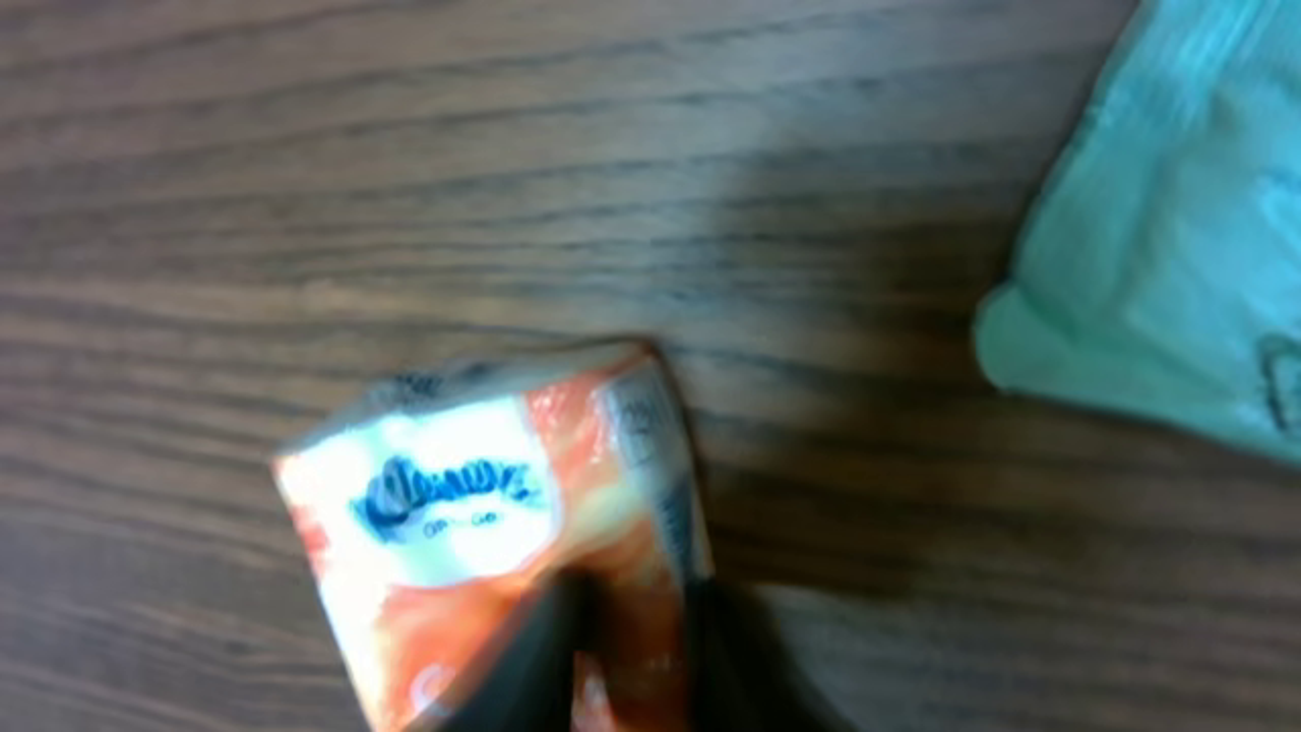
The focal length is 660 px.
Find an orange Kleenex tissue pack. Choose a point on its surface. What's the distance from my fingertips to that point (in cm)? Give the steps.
Where the fingertips would meet: pixel (643, 605), depth ≈ 9.5 cm
Orange Kleenex tissue pack: pixel (494, 478), depth ≈ 8.7 cm
Forward = object depth - fingertip depth = 8.7 - 9.5 = -0.8 cm
Right of the fingertips ≈ -2.0 cm
Down from the fingertips ≈ -2.0 cm
Distance = √(forward² + right² + down²) = √((-0.8)² + (-2.0)² + (-2.0)²) = 2.9 cm
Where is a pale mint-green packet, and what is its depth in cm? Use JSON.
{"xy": [1141, 324], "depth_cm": 6.8}
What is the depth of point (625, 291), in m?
0.099
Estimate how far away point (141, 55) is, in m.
0.111
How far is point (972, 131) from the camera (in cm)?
8.4
